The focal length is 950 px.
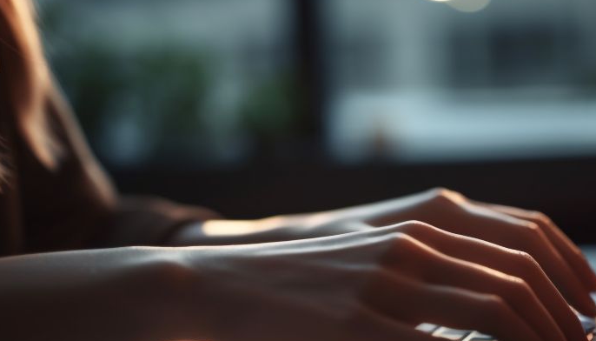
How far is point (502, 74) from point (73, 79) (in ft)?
3.23

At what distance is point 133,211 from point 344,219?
12.0 inches

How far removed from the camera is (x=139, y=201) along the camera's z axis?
1132mm

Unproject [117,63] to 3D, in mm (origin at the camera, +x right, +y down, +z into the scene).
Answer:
(-417, -248, 2257)

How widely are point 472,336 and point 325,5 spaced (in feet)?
5.07

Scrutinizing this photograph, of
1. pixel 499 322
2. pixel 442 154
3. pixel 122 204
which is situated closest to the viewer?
pixel 499 322

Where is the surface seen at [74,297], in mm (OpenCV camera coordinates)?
(-120, 68, 519)

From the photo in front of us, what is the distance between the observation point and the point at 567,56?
209cm

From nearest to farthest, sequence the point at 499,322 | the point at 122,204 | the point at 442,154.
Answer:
the point at 499,322
the point at 122,204
the point at 442,154

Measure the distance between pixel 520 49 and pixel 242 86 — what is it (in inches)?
24.8

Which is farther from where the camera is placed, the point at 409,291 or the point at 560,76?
the point at 560,76

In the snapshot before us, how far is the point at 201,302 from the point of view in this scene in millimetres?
515

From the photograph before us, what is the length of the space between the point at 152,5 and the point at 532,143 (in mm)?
969

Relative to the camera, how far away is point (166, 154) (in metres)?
2.19

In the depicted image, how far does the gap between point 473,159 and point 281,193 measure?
0.41m

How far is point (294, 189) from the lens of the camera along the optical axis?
2015mm

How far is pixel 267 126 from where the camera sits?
2099mm

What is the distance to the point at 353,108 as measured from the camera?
2190mm

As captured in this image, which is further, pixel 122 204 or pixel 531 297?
pixel 122 204

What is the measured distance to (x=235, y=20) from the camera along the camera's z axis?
7.35 ft

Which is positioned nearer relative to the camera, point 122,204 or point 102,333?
point 102,333

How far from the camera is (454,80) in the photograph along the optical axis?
2.19 m

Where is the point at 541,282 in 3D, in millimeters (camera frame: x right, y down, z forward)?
(141, 64, 542)
